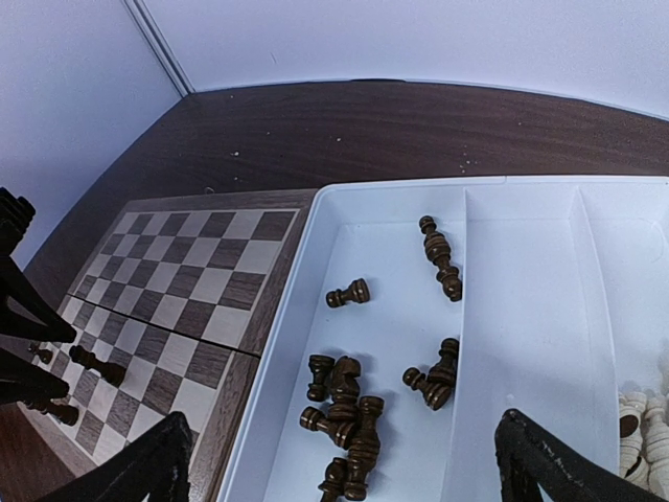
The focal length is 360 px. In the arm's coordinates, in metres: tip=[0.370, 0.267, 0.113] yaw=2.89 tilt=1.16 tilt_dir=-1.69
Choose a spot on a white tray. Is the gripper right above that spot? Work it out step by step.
White tray: pixel (560, 318)
Spot straight below the gripper: (401, 467)
Gap right in the picture ≈ 0.105 m
Gap up in the picture ≈ 0.067 m
Picture right, in the arm's axes = (cos(yaw), sin(yaw)) = (cos(2.89), sin(2.89)) = (-0.969, 0.249)
Picture up, in the arm's axes = (-sin(yaw), cos(yaw)) = (-0.249, -0.969)
Move = gap right × picture right + gap up × picture up = 0.105 × (-0.969, 0.249) + 0.067 × (-0.249, -0.969) = (-0.118, -0.039) m
Target = tip + move = (0.370, 0.267) + (-0.118, -0.039) = (0.252, 0.228) m
Distance to move = √((-0.118)² + (-0.039)²) = 0.124 m
Lined up (within 0.02 m)? 0.124 ≥ 0.02, so no
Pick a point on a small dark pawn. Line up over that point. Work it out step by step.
Small dark pawn: pixel (321, 365)
Spot straight below the gripper: (401, 467)
Gap right in the picture ≈ -0.039 m
Gap up in the picture ≈ 0.061 m
Picture right, in the arm's axes = (cos(yaw), sin(yaw)) = (cos(2.89), sin(2.89)) = (-0.969, 0.249)
Picture up, in the arm's axes = (-sin(yaw), cos(yaw)) = (-0.249, -0.969)
Move = gap right × picture right + gap up × picture up = -0.039 × (-0.969, 0.249) + 0.061 × (-0.249, -0.969) = (0.023, -0.069) m
Target = tip + move = (0.370, 0.267) + (0.023, -0.069) = (0.393, 0.198) m
Distance to move = √(0.023² + (-0.069)²) = 0.073 m
Lined up to begin with (within 0.02 m)? 0.073 ≥ 0.02, so no
